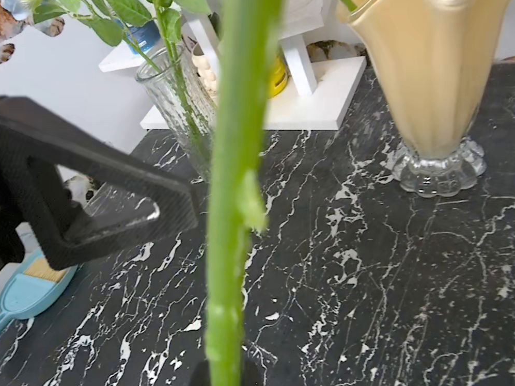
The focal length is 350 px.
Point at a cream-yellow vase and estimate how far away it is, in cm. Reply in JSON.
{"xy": [428, 26], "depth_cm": 24.6}
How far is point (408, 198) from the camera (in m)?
0.40
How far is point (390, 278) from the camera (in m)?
0.35
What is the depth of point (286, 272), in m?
0.41
